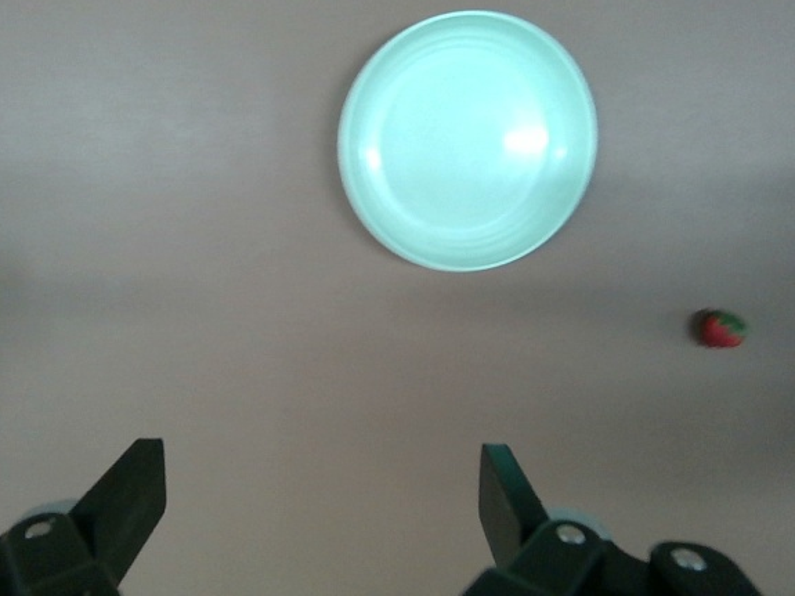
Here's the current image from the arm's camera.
**which direction should the robot hand go, and how much, to face the plate at (469, 141) straight on
Use mm.**
Approximately 102 mm to the right and 143 mm up.

**What forward advance puts the fingertips level with the nearby strawberry at (722, 329) (mm)?**
289 mm forward.

**What's the left-right separation from the fingertips to the nearby strawberry at (722, 329) (mm)?**
Close to 321 mm to the right.

**Please report the distance between the lens and the plate at (469, 141). Use mm.**
438 mm from the camera.

